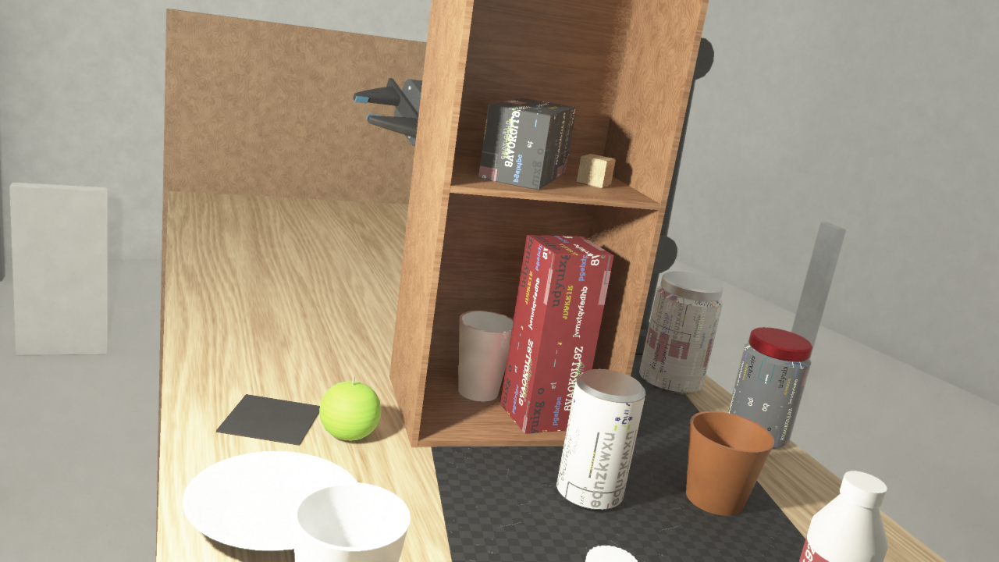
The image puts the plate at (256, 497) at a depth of 74 centimetres.
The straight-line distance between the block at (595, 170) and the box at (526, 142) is 10 centimetres.
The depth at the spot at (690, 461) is 83 centimetres.
